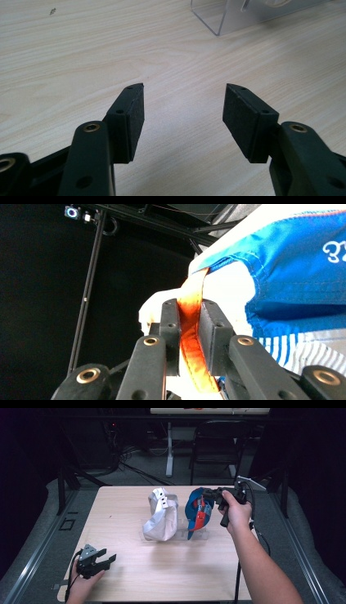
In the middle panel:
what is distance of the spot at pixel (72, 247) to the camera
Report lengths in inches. 48.8
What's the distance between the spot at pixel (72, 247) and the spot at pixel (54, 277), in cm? 24.8
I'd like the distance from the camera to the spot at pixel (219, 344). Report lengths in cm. 7.8
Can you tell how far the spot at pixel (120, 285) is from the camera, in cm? 133.6
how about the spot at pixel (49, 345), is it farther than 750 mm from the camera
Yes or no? yes
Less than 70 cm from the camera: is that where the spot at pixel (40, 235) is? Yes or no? no
